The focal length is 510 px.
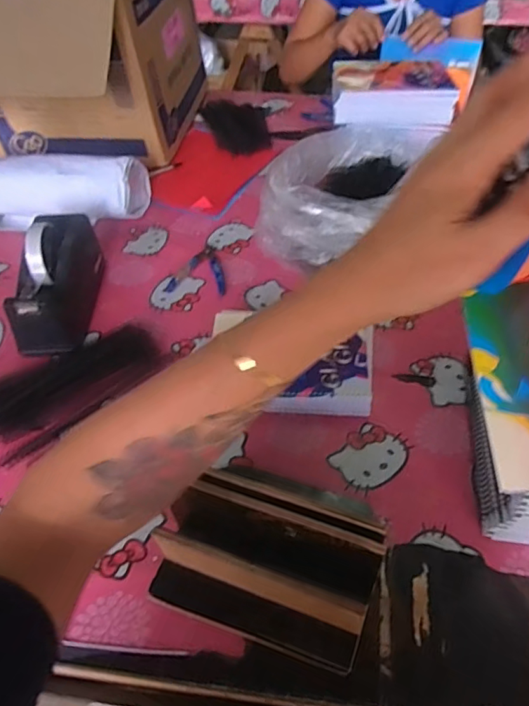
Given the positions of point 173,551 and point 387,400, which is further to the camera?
point 387,400

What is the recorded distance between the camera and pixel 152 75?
3.138 feet

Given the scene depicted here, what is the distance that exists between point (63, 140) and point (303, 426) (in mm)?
823

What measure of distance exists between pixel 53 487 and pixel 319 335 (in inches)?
6.76

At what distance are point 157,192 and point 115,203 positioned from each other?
132mm

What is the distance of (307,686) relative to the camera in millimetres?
423

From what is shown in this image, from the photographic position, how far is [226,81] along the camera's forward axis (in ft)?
8.306

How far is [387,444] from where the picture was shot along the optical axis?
57.8 cm

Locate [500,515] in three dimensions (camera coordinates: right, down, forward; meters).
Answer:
(0.222, 0.153, 0.459)

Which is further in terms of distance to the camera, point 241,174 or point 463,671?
point 241,174

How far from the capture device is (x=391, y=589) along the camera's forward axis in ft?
1.551

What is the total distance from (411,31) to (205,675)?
3.932 ft

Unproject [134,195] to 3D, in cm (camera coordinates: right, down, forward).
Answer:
(-22.3, -27.2, 90.5)

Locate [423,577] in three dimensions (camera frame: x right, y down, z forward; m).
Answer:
(0.154, 0.217, 0.476)

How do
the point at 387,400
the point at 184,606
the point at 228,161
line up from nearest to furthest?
the point at 184,606, the point at 387,400, the point at 228,161

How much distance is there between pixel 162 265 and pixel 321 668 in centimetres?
63.5

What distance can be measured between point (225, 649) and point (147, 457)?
0.258m

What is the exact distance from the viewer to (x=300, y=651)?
44.0 centimetres

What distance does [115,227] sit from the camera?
91.8 cm

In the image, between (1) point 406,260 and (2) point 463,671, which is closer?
(1) point 406,260

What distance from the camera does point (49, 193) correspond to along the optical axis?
91.7 centimetres

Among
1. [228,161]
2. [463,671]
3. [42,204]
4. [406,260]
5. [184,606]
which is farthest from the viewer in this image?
[228,161]

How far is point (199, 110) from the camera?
4.046ft
